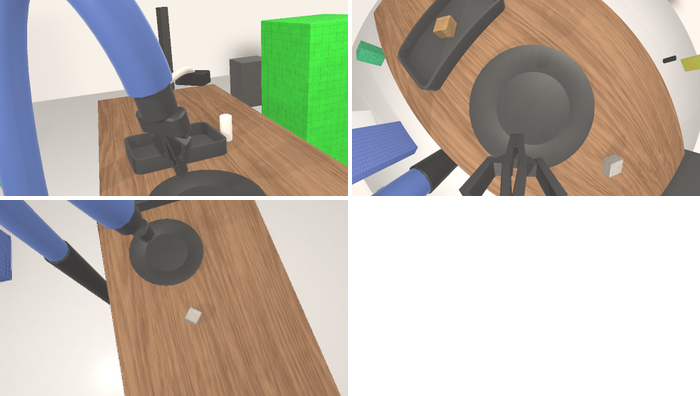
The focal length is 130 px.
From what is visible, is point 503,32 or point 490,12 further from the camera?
point 503,32

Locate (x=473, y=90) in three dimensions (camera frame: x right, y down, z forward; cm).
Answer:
(-10.0, -1.5, 23.4)

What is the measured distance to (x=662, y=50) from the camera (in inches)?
46.10

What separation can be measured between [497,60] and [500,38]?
55 mm

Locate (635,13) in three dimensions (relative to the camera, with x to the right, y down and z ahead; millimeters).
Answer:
(1608, -1241, 1162)

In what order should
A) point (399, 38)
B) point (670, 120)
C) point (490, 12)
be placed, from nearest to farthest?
point (490, 12) → point (399, 38) → point (670, 120)

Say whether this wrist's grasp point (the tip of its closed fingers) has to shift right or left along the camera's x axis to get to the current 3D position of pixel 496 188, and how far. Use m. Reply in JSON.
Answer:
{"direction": "left", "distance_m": 0.057}

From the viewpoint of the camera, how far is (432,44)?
244 millimetres

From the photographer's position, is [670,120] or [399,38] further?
[670,120]

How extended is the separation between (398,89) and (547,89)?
1781mm

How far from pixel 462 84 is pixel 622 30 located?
42.7 cm

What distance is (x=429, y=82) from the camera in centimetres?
20.6

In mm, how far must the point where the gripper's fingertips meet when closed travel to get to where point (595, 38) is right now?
276

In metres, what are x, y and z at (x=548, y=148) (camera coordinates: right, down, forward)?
(0.044, 0.099, 0.243)

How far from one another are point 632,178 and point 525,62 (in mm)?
455

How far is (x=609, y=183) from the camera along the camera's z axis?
25.4 cm

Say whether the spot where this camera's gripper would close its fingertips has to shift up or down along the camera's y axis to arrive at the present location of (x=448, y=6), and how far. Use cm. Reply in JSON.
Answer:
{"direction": "up", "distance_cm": 29.6}

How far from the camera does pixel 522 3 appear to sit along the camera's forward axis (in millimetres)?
254

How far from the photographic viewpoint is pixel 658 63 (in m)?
1.161

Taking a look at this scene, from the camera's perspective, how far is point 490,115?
9.50 inches

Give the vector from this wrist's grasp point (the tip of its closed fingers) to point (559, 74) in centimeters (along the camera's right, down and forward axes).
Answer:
(7.6, -9.8, 8.4)

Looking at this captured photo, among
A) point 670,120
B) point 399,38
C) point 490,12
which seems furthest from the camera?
point 670,120

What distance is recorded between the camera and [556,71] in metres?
0.246

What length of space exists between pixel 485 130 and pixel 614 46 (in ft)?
1.157

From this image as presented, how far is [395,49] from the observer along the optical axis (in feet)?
0.794

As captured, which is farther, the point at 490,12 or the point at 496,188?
the point at 496,188

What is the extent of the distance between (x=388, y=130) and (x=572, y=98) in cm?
165.3
